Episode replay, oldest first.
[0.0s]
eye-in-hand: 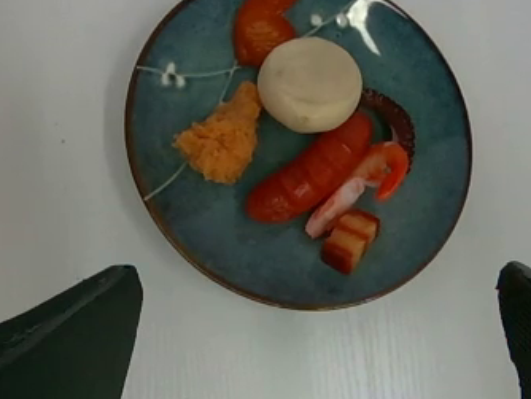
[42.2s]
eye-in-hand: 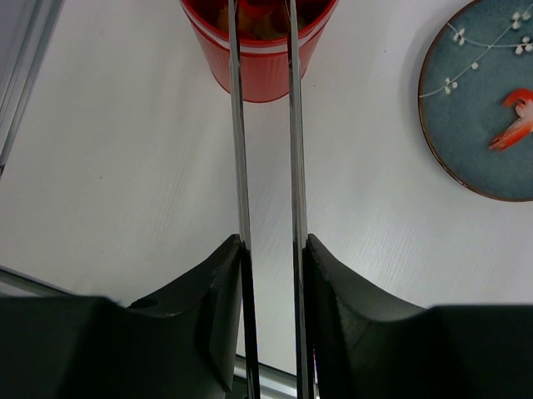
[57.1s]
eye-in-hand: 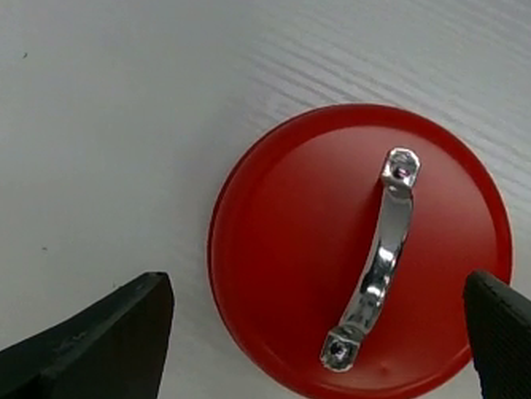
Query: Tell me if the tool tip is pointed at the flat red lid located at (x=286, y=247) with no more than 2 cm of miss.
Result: no
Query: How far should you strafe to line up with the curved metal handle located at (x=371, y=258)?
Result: right by 1.8 cm
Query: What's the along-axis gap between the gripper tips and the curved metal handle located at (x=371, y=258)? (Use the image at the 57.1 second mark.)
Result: about 3.3 cm
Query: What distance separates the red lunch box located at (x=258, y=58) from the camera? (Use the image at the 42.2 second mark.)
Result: about 21.2 cm
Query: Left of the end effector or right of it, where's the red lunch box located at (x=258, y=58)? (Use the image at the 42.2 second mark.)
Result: left
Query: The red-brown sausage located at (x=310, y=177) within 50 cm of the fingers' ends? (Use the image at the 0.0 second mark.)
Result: yes
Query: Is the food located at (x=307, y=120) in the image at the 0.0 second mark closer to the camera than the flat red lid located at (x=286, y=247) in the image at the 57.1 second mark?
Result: no
